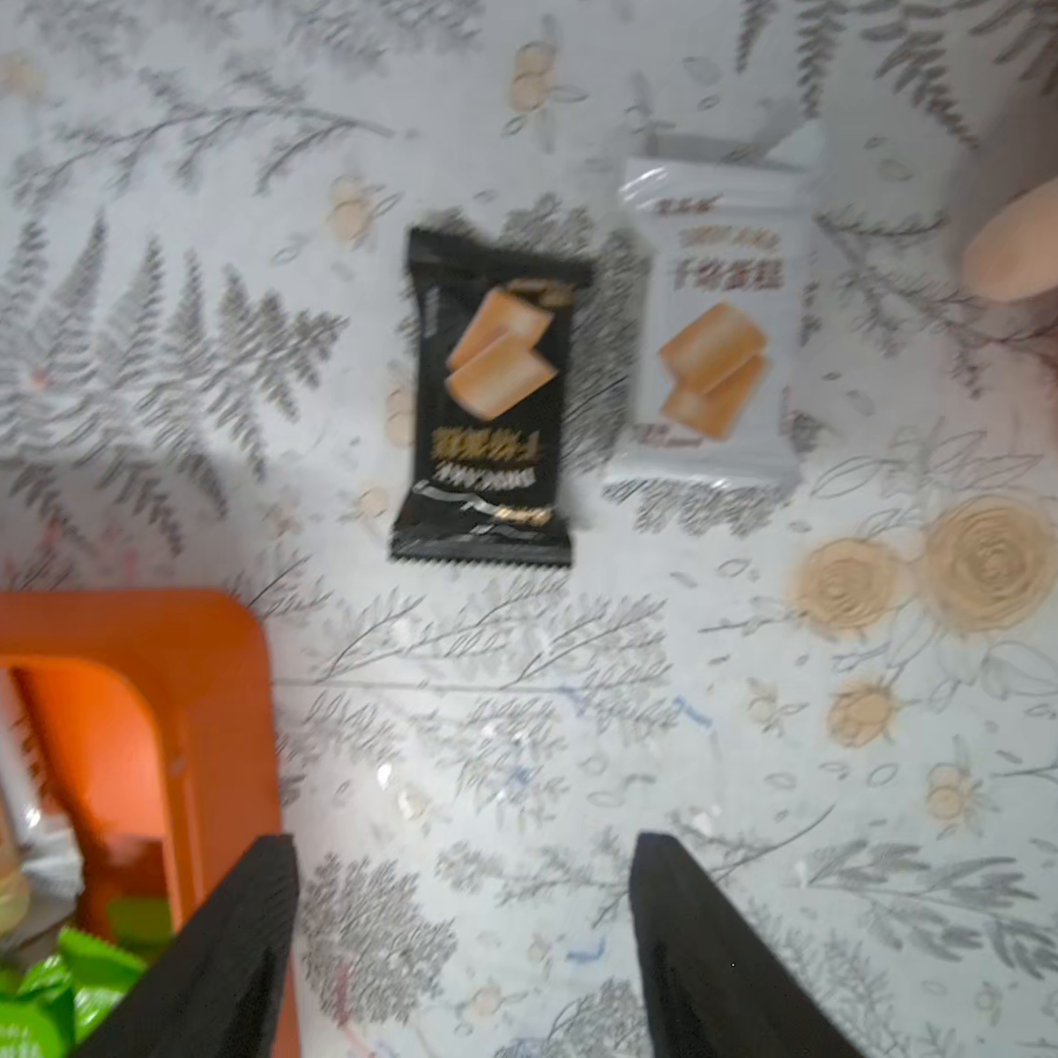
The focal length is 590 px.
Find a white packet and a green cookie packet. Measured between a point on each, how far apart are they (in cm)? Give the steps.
White packet: at (721, 218), depth ~ 15.3 cm
Green cookie packet: at (80, 982), depth ~ 18.5 cm
Gap across the image ~ 27.8 cm
Depth gap = 18.5 - 15.3 = 3.2 cm
Distance = sqrt(gap across the image**2 + depth gap**2) = sqrt(27.8**2 + 3.2**2) = 28.0 cm
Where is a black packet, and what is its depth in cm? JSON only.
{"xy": [480, 501], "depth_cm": 16.7}
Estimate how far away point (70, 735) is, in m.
0.203
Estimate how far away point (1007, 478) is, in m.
0.171
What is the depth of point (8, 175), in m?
0.181
